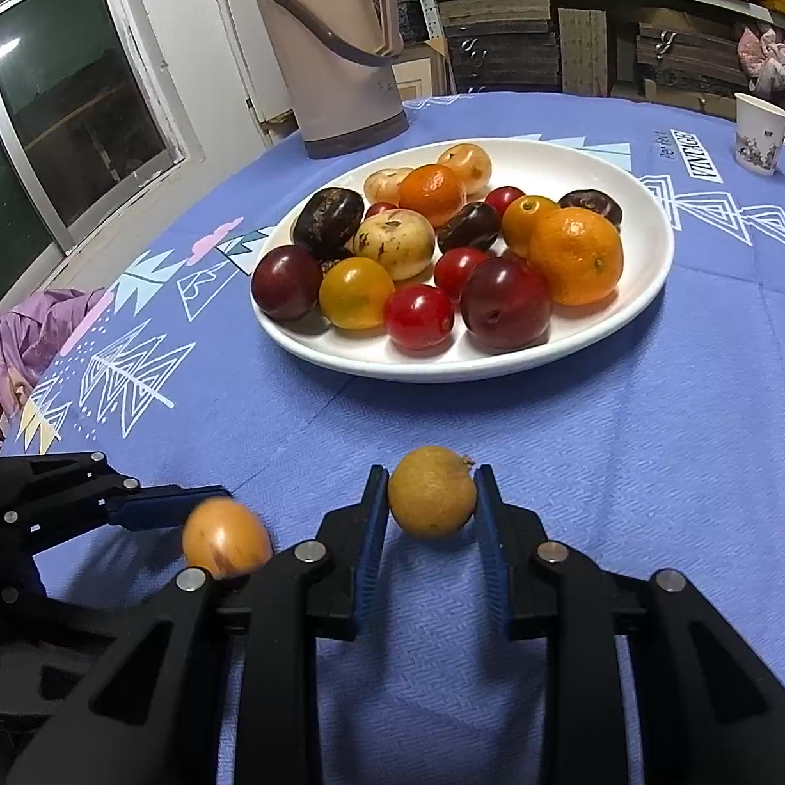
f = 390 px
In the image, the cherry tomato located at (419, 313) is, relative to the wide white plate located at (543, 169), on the left.
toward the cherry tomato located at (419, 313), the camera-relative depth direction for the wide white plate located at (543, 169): closer
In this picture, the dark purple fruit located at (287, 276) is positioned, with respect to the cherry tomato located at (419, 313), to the left.
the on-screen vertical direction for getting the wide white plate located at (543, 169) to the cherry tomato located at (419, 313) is down
